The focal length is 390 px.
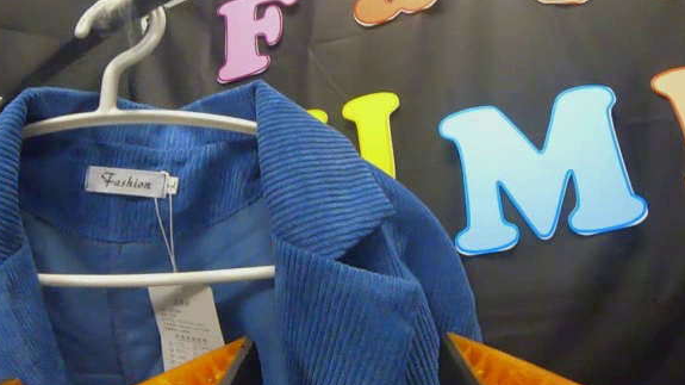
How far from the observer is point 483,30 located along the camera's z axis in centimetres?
75.1

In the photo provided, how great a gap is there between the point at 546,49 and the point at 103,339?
2.933ft

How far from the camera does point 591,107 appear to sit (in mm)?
616

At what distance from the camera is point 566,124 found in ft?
2.080

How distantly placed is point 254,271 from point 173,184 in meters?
0.076

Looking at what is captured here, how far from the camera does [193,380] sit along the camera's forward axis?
112 mm

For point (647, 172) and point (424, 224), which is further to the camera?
point (647, 172)

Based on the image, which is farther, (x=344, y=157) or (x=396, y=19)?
(x=396, y=19)

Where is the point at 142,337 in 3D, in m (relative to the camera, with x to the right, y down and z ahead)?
(-0.128, 0.108, 0.203)

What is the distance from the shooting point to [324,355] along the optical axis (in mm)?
182

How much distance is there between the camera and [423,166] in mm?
761

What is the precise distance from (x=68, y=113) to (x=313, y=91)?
0.780m

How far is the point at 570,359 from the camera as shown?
21.79 inches

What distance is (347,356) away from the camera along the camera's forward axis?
0.578 ft

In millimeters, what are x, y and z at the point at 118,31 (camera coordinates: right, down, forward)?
(-149, -117, 197)

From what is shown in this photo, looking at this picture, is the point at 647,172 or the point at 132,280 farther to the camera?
the point at 647,172

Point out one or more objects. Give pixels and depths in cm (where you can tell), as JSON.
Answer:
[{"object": "white hanger", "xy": [143, 118]}, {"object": "paper tag", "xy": [185, 323], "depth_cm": 20.8}]

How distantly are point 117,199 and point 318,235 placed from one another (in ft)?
0.406
